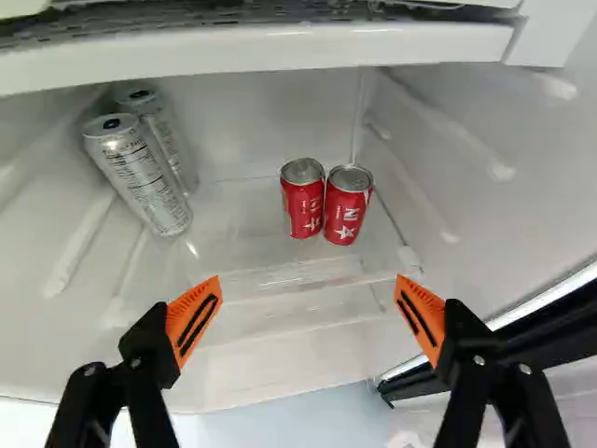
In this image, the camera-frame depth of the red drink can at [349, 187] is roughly 26.1 cm.
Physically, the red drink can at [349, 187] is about 10.9 cm in length.
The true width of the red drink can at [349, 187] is 5.1 cm.
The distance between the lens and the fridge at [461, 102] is 20.3 cm.
